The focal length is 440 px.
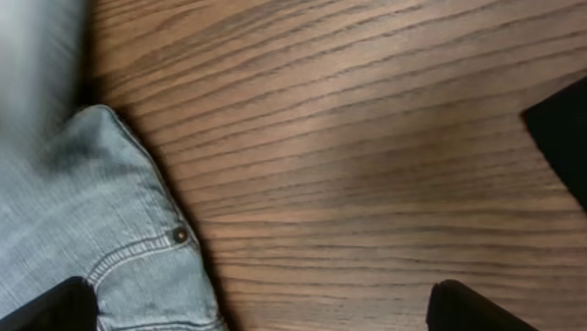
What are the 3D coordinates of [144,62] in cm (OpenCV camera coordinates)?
(-8.8, -6.1, 25.2)

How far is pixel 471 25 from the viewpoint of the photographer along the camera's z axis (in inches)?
8.21

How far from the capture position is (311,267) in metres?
0.25

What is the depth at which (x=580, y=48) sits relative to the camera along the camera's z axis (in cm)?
20.0

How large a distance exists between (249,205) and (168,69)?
0.09 metres

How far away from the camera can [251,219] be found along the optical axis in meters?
0.26

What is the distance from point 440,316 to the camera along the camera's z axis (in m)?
0.09

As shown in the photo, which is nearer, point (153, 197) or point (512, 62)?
point (512, 62)

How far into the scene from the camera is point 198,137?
10.00 inches

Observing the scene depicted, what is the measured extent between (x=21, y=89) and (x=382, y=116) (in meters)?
0.22

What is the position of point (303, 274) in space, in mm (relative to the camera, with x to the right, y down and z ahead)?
(5, 61, 255)

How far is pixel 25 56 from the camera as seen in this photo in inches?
10.06

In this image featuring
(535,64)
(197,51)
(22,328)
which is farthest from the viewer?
(197,51)

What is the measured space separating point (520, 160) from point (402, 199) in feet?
0.19

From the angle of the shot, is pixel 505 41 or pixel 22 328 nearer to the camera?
pixel 22 328

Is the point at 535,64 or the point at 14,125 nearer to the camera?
the point at 535,64

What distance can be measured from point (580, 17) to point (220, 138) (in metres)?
0.18

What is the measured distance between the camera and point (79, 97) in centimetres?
26.9

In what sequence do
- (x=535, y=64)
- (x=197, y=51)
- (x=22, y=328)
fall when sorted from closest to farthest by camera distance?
(x=22, y=328), (x=535, y=64), (x=197, y=51)

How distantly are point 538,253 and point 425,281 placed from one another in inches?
2.15

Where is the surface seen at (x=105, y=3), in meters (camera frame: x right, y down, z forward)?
(-0.112, -0.096, 0.251)

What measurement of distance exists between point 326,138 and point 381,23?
0.06m

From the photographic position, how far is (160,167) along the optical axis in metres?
0.26
